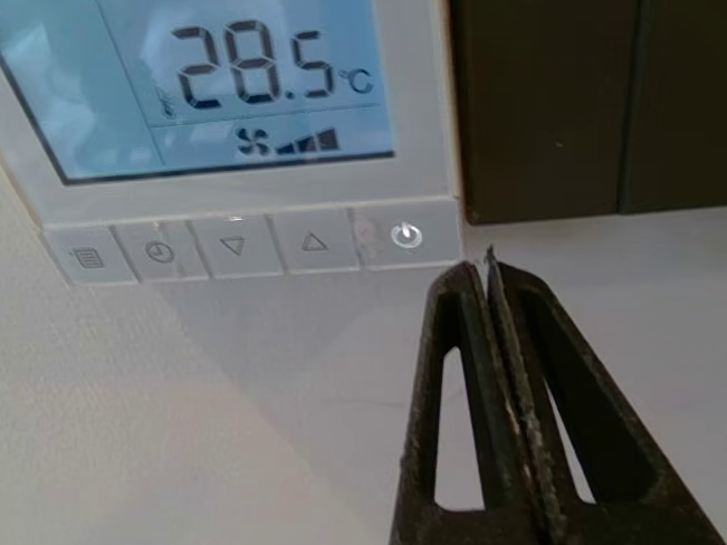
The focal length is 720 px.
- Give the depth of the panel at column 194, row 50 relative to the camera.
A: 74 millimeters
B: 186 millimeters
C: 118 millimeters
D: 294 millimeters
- C
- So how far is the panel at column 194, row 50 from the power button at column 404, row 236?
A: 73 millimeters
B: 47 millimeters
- B
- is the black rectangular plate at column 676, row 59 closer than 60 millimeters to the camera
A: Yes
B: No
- B
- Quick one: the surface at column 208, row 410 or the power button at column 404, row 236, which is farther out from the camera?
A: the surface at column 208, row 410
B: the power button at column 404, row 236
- A
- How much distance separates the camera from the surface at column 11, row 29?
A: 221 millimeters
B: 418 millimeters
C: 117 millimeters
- C
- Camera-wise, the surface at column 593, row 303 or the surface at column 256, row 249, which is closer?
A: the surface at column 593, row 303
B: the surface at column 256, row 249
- B
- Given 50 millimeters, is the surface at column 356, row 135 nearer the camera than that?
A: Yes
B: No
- B
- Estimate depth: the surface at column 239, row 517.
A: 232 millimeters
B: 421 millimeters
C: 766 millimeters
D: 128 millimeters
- A
